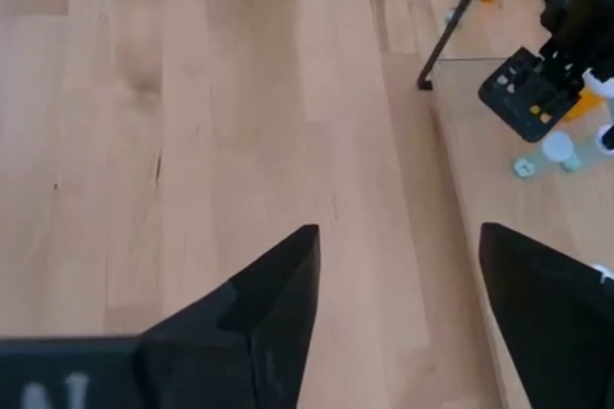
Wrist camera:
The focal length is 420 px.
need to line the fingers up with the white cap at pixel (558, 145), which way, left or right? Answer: right
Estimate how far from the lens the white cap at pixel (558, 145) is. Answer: 36.7 centimetres
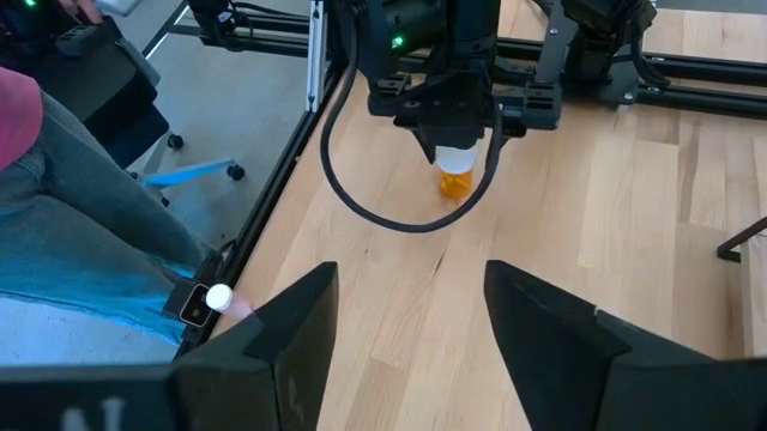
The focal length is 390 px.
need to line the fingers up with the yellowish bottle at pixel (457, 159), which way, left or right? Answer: right
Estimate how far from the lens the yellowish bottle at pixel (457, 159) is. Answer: 42.8 centimetres
